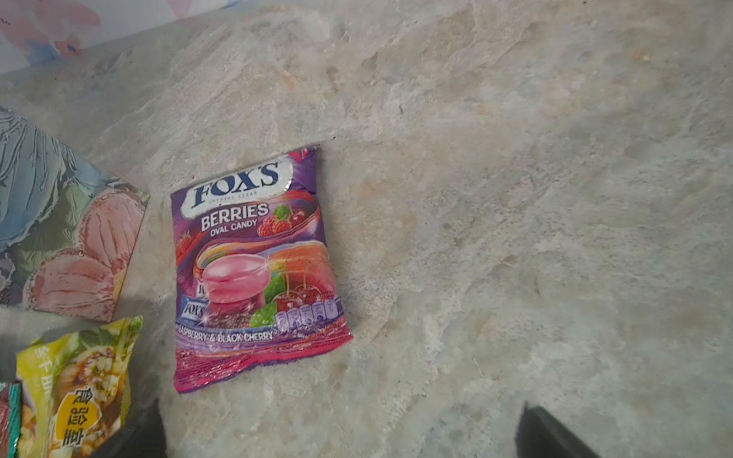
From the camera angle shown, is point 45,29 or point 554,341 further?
point 45,29

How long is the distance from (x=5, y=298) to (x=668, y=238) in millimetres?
414

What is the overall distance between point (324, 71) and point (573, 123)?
210mm

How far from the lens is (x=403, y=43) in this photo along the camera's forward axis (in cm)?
32.9

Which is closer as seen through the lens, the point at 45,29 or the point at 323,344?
the point at 323,344

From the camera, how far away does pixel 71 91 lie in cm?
41.0

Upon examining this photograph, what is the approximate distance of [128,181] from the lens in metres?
0.346

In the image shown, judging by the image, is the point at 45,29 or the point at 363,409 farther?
the point at 45,29

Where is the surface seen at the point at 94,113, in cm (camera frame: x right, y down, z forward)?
(-30.2, -12.0, 38.9)

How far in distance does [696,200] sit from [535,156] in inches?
3.71

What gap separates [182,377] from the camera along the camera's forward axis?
0.255m

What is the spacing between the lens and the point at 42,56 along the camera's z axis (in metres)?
0.465

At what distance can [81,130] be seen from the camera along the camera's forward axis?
1.261 ft

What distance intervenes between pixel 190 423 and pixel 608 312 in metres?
0.283

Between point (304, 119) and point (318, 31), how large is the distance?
9.6 cm

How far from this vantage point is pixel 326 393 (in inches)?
9.78

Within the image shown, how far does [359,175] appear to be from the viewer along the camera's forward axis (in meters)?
0.296

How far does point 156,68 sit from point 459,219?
1.185 ft

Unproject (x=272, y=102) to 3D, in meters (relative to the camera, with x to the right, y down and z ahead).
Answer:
(-0.090, -0.111, 0.340)

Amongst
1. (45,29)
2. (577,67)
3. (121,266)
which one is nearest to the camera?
(577,67)

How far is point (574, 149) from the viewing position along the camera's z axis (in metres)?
0.268

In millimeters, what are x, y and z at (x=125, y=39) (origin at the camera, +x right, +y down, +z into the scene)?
(-302, -223, 438)

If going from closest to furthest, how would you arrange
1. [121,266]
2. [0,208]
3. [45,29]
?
1. [0,208]
2. [121,266]
3. [45,29]
